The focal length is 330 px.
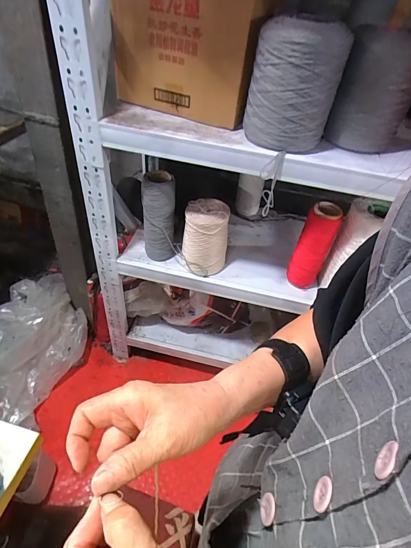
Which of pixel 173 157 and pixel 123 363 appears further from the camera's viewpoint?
pixel 123 363

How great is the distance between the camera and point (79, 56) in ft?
2.181

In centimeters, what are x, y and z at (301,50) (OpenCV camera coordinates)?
(17.9, -41.5, 61.7)

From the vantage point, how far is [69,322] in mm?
1390

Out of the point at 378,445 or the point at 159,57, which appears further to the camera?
the point at 159,57

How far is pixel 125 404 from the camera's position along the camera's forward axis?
0.255 meters

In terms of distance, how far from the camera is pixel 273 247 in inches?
48.17

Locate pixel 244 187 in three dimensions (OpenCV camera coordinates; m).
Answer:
(0.149, -0.329, 1.258)

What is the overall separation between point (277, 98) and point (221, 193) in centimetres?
56.9

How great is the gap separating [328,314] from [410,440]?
0.176 m

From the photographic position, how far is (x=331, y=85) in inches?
26.56

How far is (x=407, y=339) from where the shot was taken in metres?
0.231

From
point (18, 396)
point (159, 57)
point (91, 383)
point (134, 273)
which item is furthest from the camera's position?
point (91, 383)

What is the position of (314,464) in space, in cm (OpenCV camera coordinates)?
(8.7, 15.2, 26.5)

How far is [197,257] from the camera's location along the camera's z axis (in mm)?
1024

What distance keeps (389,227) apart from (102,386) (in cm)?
139.0

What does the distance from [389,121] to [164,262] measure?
0.727m

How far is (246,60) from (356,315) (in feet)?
2.287

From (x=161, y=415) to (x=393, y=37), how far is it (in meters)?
0.813

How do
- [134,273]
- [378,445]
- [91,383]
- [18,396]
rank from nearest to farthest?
[378,445], [134,273], [18,396], [91,383]

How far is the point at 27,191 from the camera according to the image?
5.588 ft

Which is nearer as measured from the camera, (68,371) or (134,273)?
(134,273)

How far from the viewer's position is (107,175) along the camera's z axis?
2.923 feet
